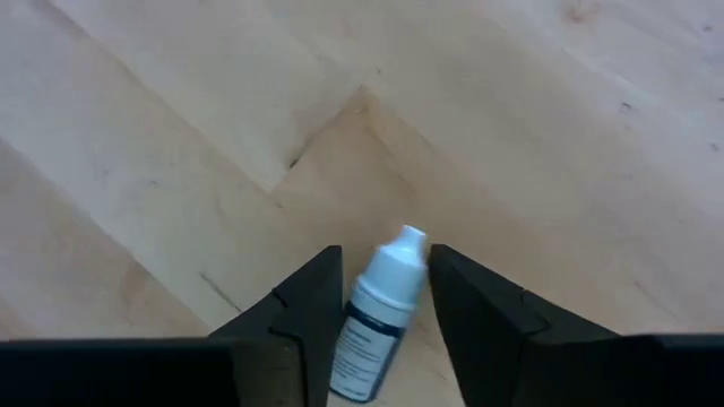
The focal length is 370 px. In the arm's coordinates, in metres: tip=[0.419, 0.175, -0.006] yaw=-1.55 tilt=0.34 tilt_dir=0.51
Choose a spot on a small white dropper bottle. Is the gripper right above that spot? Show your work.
Small white dropper bottle: at (379, 317)
Going straight down, the gripper lands at: (396, 265)
Error right in the image ≈ -0.004 m
Error up in the image ≈ -0.012 m
Image right, in the arm's axes = (cos(yaw), sin(yaw)) = (cos(-1.55), sin(-1.55)) = (0.021, -1.000)
Image up, in the arm's axes = (-sin(yaw), cos(yaw)) = (1.000, 0.021)
Move = error right × image right + error up × image up = -0.004 × (0.021, -1.000) + (-0.012) × (1.000, 0.021) = (-0.012, 0.004) m
Goal = tip + move = (0.419, 0.175) + (-0.012, 0.004) = (0.407, 0.179) m
Distance to move = √((-0.012)² + 0.004²) = 0.013 m
Lined up (within 0.02 m)? 0.013 < 0.02, so yes
